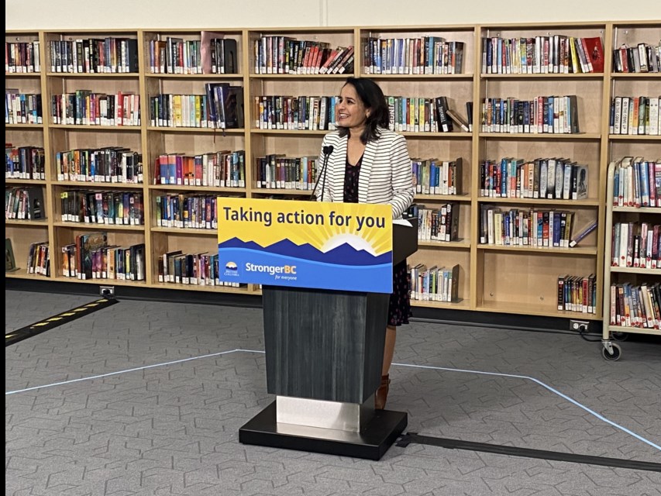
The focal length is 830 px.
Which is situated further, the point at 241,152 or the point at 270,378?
the point at 241,152

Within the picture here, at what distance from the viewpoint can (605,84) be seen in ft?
18.8

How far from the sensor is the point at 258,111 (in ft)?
22.0

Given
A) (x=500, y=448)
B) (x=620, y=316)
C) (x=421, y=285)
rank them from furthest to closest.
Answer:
1. (x=421, y=285)
2. (x=620, y=316)
3. (x=500, y=448)

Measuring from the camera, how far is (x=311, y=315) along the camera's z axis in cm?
388

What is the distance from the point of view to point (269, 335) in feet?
13.1

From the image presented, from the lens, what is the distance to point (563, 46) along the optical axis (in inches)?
229

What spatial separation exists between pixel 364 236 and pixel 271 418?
45.0 inches

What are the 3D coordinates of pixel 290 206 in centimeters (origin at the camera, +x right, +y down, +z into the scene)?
(-18, -18, 368)

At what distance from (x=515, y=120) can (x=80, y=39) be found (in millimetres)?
3762

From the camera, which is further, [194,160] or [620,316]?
[194,160]

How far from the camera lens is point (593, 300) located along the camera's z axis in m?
5.95

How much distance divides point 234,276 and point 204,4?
3.80 metres

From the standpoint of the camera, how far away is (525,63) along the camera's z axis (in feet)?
19.4

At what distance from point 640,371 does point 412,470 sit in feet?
6.97

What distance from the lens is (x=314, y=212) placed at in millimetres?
3656

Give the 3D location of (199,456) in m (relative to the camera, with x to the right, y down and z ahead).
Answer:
(-0.61, 0.97, 3.88)

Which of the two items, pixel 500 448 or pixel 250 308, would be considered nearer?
pixel 500 448

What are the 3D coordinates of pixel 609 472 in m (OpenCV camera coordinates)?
(1.24, 1.00, 3.65)

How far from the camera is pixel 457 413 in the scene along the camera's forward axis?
4425 mm

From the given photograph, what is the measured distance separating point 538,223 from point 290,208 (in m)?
2.94

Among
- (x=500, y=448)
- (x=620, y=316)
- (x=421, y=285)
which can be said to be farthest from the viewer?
(x=421, y=285)

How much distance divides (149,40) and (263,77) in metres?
1.08
